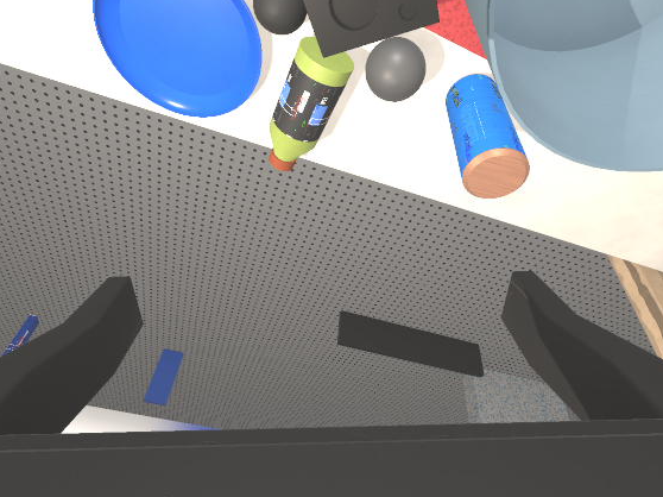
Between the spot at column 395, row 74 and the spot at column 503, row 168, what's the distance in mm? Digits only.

124

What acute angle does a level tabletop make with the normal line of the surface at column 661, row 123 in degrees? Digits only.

1

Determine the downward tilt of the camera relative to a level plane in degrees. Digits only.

41

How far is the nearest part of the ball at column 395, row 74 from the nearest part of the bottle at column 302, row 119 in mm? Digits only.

10

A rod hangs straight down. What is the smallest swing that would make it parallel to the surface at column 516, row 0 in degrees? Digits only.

90

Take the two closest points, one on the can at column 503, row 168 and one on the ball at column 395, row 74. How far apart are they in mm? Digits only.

38

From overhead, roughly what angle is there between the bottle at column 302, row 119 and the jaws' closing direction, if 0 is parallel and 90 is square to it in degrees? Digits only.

67

